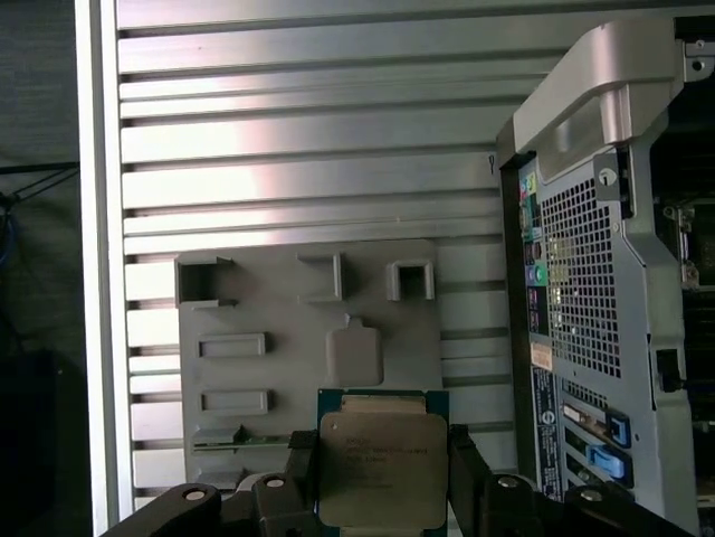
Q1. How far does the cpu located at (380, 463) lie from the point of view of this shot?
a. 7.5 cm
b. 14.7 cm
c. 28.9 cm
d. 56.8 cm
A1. b

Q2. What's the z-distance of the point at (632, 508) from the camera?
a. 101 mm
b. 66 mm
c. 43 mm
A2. a

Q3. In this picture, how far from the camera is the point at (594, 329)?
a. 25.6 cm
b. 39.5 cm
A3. a

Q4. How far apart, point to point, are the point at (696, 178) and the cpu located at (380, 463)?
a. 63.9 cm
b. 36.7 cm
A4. b

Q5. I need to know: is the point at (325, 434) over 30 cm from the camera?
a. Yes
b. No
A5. b

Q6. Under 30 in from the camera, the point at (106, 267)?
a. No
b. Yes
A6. b

